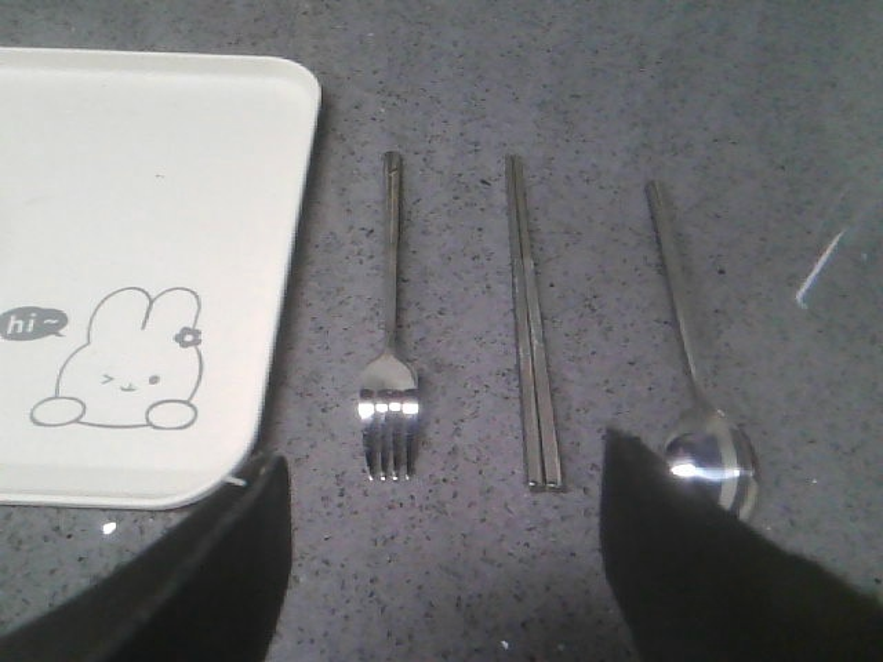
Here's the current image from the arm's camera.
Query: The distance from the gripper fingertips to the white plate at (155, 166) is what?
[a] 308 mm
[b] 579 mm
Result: a
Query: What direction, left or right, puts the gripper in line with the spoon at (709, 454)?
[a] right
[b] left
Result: a
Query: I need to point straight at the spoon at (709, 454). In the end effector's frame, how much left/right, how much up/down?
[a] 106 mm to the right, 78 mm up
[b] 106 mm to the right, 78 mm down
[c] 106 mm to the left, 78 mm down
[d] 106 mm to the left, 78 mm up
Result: b
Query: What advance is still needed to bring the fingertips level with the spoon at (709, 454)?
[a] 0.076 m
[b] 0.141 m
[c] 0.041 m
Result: b
